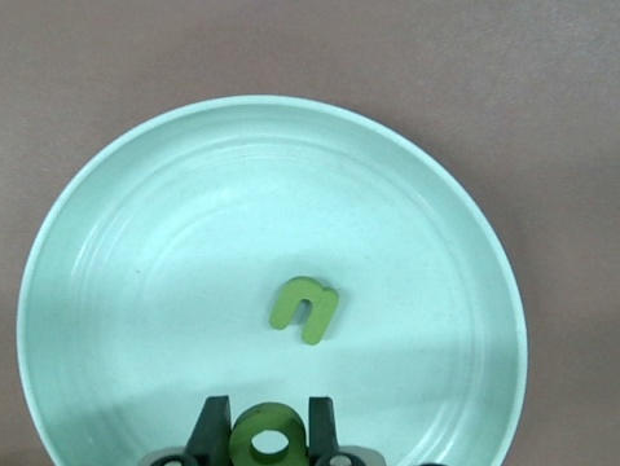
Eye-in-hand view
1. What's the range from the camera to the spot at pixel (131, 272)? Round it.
About 8 inches from the camera.
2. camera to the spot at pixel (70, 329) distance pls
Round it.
Its depth is about 8 inches.
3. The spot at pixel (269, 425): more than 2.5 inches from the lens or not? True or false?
True
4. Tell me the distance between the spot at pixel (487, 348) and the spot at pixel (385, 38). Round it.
I'd say 5 inches.
